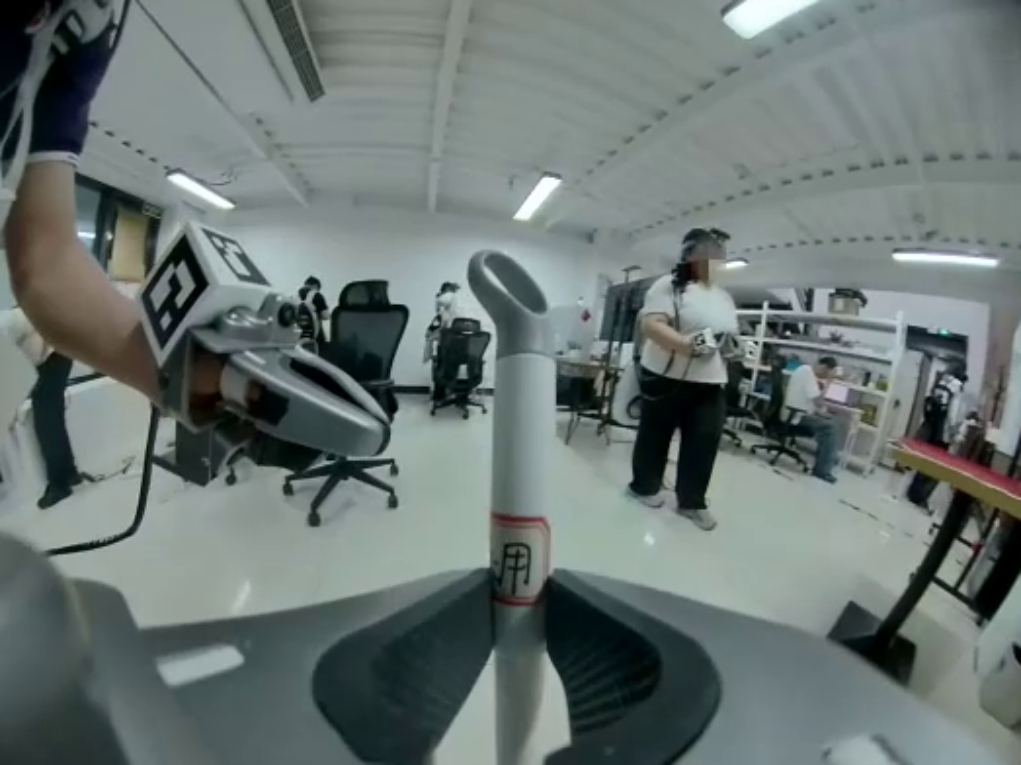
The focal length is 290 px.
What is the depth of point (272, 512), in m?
1.112
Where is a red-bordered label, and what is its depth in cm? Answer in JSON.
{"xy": [518, 537], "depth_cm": 10.1}
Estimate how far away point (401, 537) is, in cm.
114.8
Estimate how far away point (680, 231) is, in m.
3.281
